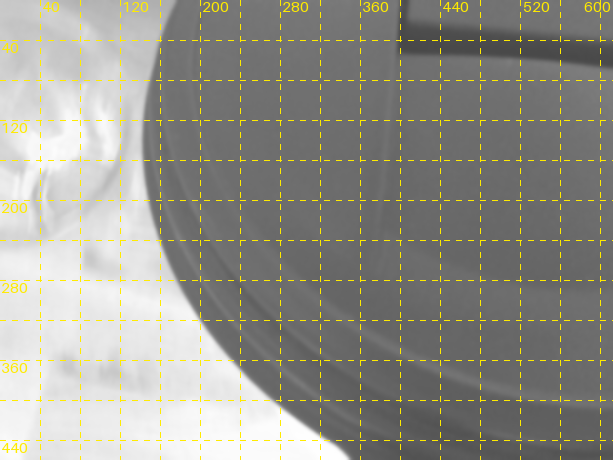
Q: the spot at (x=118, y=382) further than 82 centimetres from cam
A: no
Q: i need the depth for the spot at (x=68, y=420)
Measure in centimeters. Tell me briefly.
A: Close to 34.2 centimetres.
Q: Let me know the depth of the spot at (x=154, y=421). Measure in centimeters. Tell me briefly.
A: Roughly 35.2 centimetres.
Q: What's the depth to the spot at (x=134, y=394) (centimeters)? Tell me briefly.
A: Depth: 35.2 centimetres.
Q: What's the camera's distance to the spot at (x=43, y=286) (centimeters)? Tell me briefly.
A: Its depth is about 34.7 centimetres.
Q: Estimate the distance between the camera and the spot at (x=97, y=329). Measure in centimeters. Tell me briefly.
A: Close to 35.2 centimetres.
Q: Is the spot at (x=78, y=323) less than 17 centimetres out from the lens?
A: no
